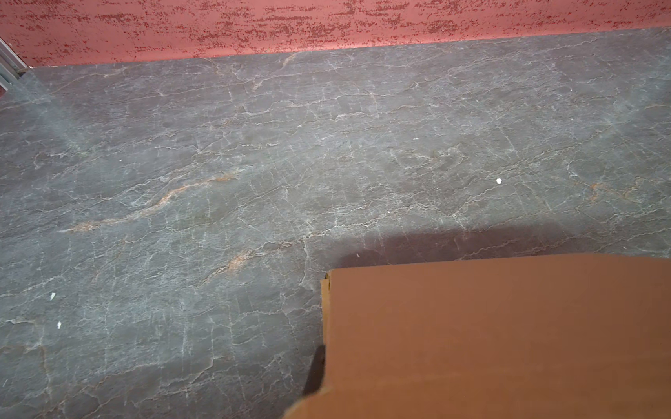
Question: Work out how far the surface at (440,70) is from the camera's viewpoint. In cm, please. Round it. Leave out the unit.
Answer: 39

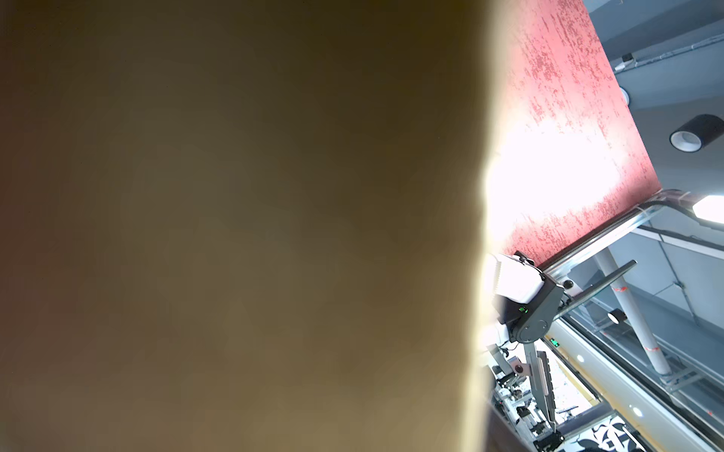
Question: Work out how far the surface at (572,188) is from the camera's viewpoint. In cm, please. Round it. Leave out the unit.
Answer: 60

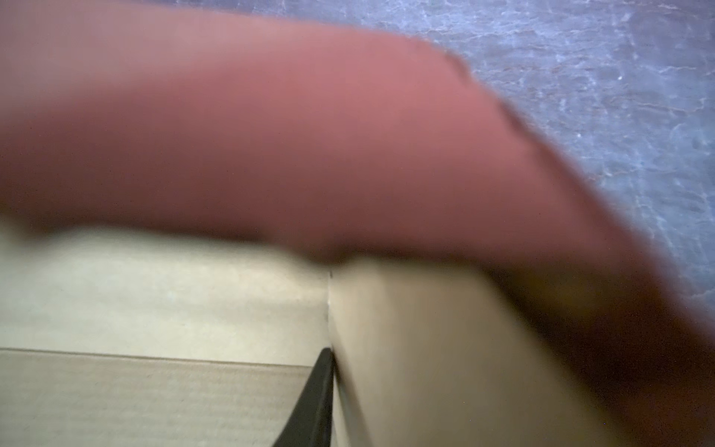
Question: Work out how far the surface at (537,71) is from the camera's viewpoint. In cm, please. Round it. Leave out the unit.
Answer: 19

